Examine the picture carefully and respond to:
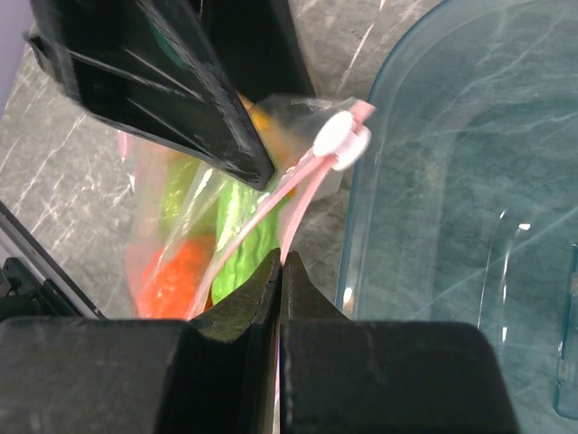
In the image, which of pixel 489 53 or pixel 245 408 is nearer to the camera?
pixel 245 408

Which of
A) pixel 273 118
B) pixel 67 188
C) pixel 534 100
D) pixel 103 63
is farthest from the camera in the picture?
pixel 67 188

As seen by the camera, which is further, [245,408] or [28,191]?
[28,191]

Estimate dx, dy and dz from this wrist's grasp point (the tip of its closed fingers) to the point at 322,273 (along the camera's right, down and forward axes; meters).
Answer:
(0.027, 0.030, 0.143)

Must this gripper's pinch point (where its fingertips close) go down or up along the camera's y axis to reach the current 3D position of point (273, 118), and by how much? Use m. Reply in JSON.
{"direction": "up", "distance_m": 0.061}

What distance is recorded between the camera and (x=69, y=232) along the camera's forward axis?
17.76 inches

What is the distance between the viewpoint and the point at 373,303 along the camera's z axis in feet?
0.895

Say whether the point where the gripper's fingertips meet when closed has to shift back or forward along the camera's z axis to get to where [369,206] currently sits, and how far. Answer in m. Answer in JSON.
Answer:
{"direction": "forward", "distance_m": 0.128}

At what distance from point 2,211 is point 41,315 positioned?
204 mm

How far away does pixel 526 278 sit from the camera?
0.229 m

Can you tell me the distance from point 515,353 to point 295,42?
0.231 metres

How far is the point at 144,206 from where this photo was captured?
1.236 feet

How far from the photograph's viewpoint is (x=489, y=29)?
0.247 metres

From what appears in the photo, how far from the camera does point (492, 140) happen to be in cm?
24.2

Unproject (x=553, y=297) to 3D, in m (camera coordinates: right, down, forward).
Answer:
(0.163, 0.052, 0.222)

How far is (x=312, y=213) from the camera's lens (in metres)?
0.300

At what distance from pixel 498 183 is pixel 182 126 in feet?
0.684

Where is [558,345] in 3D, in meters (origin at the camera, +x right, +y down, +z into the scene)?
(0.164, 0.082, 0.219)

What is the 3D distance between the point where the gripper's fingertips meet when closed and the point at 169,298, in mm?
108

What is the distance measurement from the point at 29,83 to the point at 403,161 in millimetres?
553

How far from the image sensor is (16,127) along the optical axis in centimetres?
52.3

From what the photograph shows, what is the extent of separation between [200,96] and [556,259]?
232 mm

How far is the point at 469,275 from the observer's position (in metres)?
0.244

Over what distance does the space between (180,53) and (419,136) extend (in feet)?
0.648

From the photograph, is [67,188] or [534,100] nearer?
[534,100]

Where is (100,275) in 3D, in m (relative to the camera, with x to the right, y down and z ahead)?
(-0.232, 0.072, 0.419)

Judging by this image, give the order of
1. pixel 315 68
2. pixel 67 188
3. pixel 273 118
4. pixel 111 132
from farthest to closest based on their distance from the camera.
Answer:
1. pixel 67 188
2. pixel 111 132
3. pixel 315 68
4. pixel 273 118
